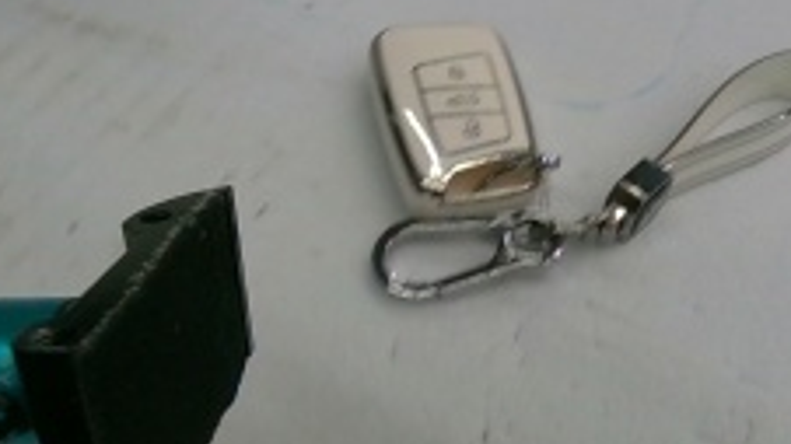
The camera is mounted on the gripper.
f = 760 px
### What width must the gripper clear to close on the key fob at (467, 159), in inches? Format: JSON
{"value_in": 1.5}

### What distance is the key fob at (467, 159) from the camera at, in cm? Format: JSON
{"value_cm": 18.5}

